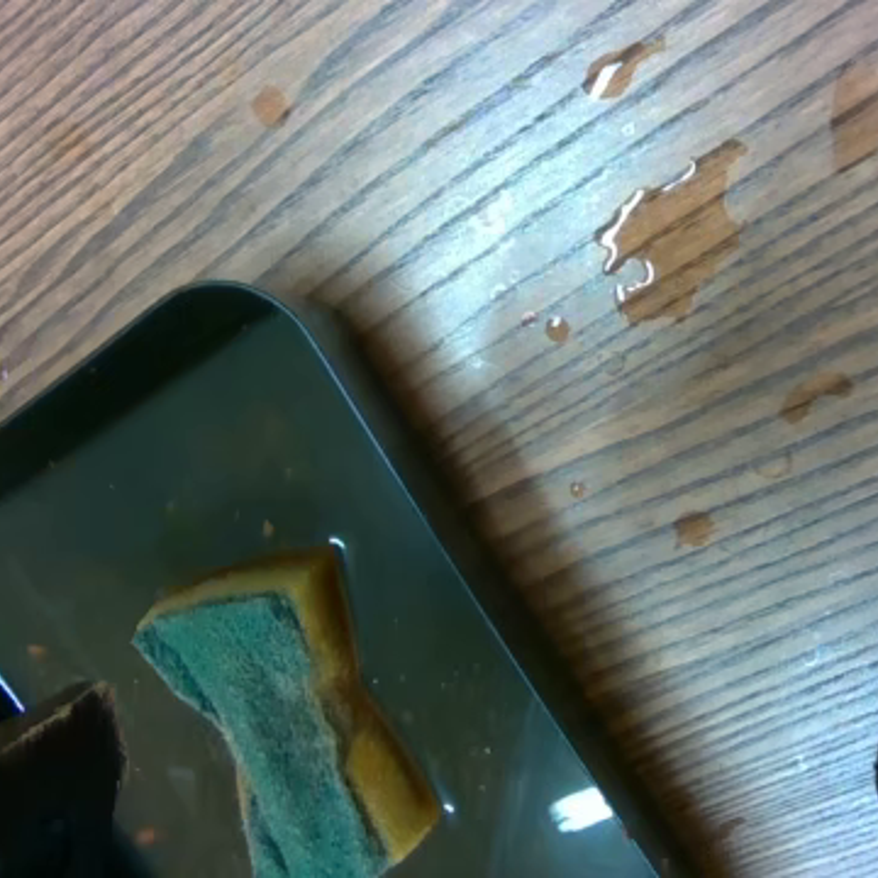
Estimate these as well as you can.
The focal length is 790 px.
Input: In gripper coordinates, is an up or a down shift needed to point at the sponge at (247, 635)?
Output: The gripper should go down.
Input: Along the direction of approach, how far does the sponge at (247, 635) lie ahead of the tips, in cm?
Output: It's 9.9 cm.
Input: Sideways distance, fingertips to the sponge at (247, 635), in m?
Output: From here, 0.068 m left.
